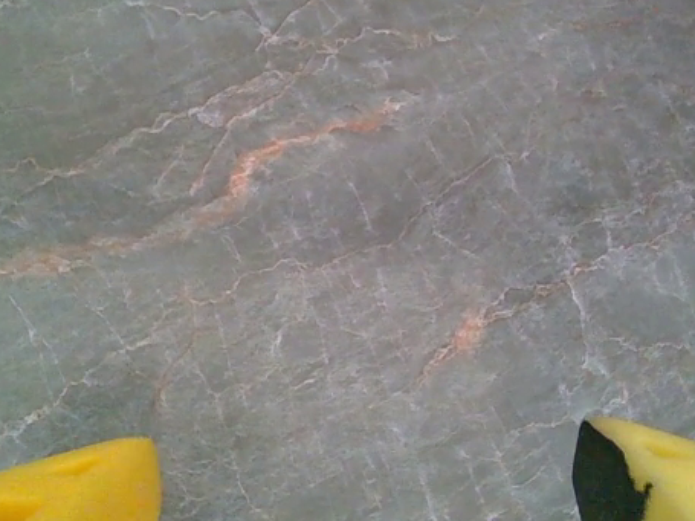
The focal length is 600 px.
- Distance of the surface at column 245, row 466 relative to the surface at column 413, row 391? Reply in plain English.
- The surface at column 413, row 391 and the surface at column 245, row 466 sit about 2.7 in from each other.
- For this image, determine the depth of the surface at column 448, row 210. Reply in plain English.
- From where the picture was taken, the surface at column 448, row 210 is about 10.4 in away.
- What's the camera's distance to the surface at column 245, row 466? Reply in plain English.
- The image puts the surface at column 245, row 466 at a depth of 8.3 in.
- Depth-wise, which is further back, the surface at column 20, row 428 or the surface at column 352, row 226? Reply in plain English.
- Comparing the surface at column 352, row 226 and the surface at column 20, row 428, the more distant object is the surface at column 352, row 226.
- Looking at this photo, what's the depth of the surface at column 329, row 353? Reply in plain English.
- The surface at column 329, row 353 lies at roughly 9.1 in from the camera.
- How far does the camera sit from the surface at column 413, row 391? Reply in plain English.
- Measured from the camera, the surface at column 413, row 391 is 9.4 in away.
